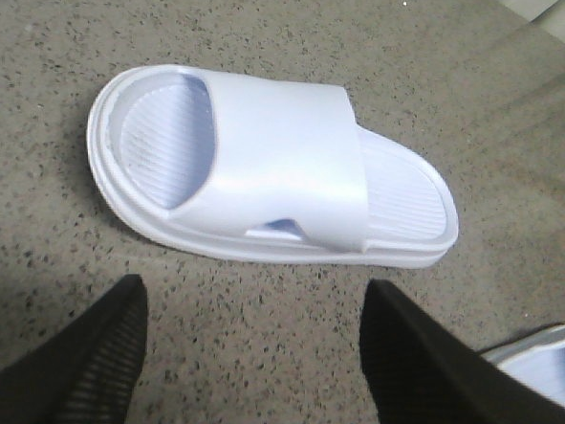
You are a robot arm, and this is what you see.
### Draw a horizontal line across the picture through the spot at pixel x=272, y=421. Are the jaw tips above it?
Yes.

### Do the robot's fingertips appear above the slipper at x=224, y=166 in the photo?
No.

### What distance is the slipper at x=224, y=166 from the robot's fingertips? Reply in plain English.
The Euclidean distance from the gripper fingertips to the slipper at x=224, y=166 is 9cm.

